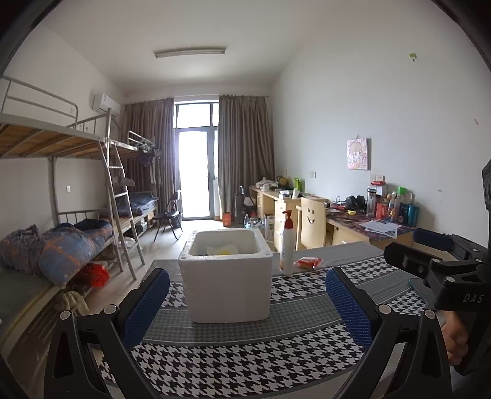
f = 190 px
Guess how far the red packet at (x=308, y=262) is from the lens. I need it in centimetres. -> 58.2
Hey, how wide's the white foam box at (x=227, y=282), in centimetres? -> 16.7
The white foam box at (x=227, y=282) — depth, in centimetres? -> 33.0
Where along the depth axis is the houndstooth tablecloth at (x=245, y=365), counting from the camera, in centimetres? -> 24.7
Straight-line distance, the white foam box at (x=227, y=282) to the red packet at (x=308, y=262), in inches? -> 13.7
